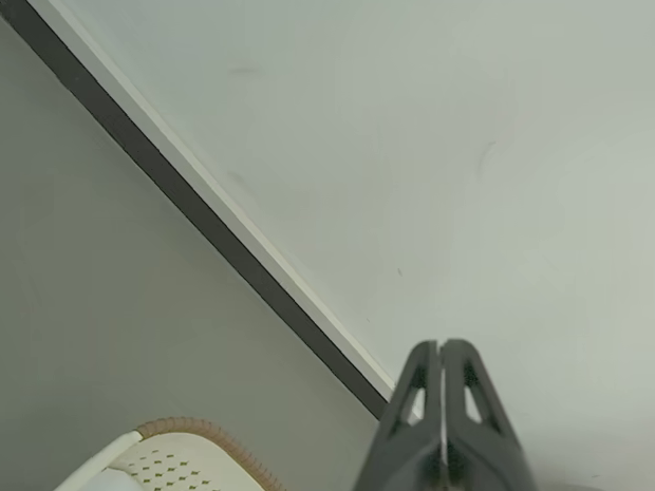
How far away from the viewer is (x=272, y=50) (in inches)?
23.13

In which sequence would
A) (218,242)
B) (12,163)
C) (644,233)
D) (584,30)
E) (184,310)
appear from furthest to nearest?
(218,242), (184,310), (12,163), (644,233), (584,30)

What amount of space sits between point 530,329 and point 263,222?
0.38m

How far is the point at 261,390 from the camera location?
68.3 centimetres

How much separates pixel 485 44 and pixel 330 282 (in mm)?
353

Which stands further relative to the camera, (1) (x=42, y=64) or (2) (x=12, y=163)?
(1) (x=42, y=64)

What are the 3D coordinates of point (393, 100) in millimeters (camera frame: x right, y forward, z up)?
(72, 568, 153)

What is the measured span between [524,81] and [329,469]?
0.55m

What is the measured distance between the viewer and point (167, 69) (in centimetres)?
63.9

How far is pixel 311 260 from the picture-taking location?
27.74 inches

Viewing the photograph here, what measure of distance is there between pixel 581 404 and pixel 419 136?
0.45 metres

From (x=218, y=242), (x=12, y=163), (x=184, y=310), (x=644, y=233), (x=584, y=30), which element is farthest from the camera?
(x=218, y=242)

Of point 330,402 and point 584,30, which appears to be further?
point 330,402

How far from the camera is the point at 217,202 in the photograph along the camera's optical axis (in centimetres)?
69.4

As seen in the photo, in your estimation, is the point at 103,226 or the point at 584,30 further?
the point at 103,226

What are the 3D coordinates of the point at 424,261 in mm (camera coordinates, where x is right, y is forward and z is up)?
(122, 650, -19)

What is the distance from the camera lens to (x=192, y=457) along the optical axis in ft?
1.44

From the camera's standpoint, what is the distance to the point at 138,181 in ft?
2.31

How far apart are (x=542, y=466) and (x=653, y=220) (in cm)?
45.6

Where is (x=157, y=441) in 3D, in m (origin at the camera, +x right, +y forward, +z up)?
(-0.134, 0.424, -0.157)

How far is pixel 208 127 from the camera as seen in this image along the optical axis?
658mm

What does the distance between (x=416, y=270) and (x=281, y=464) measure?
0.986 ft

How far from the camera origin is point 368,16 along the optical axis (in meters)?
0.54
